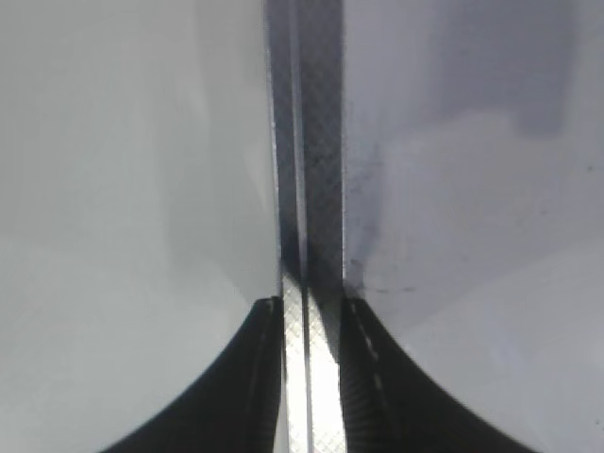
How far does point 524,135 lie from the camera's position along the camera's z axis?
0.108 meters

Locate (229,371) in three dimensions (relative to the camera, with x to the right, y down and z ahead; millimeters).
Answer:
(-13, 29, 83)

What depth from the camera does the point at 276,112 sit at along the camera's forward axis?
105 mm

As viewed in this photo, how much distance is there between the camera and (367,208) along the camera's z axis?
4.43 inches

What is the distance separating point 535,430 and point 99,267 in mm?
130

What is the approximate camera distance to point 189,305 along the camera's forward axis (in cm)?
12.4

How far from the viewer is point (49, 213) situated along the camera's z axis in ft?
0.381

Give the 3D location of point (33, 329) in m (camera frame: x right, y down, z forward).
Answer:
(-0.073, 0.032, 0.127)

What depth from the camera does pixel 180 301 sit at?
12.4cm

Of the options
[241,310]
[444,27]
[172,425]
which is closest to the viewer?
[172,425]

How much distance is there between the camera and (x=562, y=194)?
0.371 feet

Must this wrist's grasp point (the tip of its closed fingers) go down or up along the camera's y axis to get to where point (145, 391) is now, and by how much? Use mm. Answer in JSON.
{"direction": "down", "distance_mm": 19}

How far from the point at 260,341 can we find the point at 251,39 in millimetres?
64

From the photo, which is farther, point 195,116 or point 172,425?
point 195,116

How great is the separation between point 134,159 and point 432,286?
81mm

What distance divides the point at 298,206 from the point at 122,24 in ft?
0.183

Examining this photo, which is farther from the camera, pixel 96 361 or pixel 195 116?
pixel 96 361

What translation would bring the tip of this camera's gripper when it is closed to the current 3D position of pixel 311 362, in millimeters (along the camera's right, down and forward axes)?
(0, 9, 5)

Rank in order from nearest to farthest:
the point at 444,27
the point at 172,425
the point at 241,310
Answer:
1. the point at 172,425
2. the point at 444,27
3. the point at 241,310

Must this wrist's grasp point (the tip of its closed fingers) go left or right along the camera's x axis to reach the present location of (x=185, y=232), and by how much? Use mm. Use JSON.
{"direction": "left", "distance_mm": 32}

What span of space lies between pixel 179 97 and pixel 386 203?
0.054 metres

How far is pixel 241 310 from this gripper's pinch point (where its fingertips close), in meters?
0.020

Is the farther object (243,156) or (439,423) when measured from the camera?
(243,156)

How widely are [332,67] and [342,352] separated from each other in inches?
2.54

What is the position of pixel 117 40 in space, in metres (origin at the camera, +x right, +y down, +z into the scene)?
(-0.040, -0.038, 0.103)

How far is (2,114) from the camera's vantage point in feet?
0.358

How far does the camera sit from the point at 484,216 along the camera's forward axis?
0.114 metres
